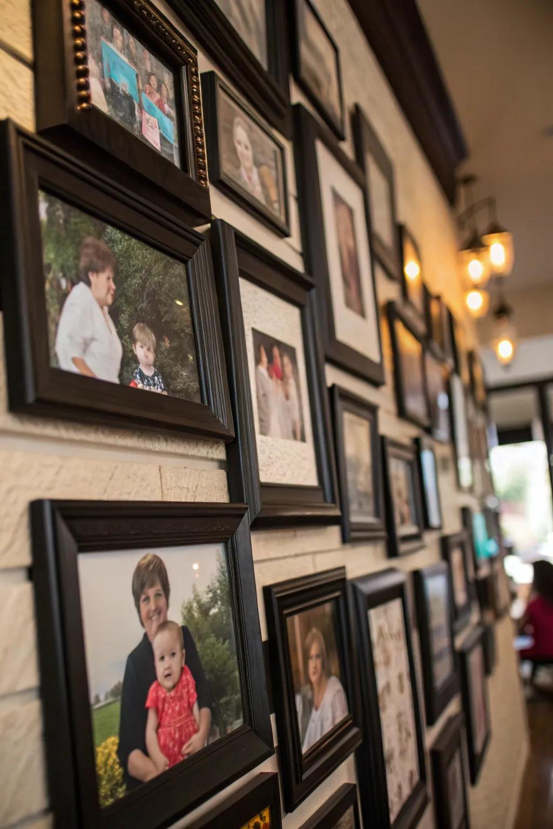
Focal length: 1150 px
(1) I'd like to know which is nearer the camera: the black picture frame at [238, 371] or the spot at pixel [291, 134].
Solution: black picture frame at [238, 371]
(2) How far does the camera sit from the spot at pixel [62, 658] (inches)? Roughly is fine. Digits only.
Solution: 37
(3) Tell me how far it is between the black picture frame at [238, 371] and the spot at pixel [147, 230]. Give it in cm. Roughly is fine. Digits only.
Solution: 23
